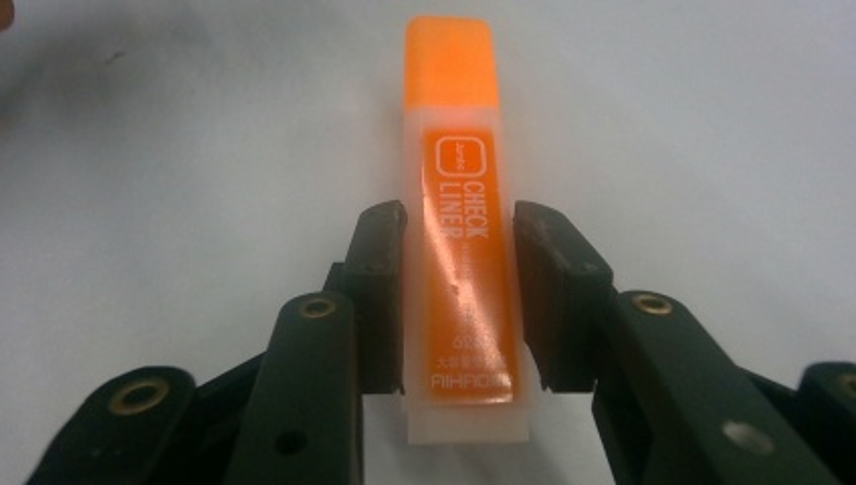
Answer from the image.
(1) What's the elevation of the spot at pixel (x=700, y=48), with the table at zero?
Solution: Approximately 0 millimetres
